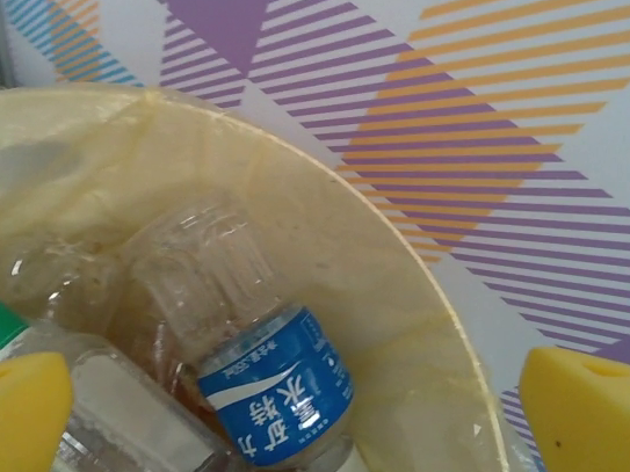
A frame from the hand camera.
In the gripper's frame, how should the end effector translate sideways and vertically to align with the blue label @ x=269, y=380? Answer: Go 0.9 cm to the left and 8.0 cm down.
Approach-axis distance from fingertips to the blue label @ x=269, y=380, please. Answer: 7.1 cm along the approach axis.
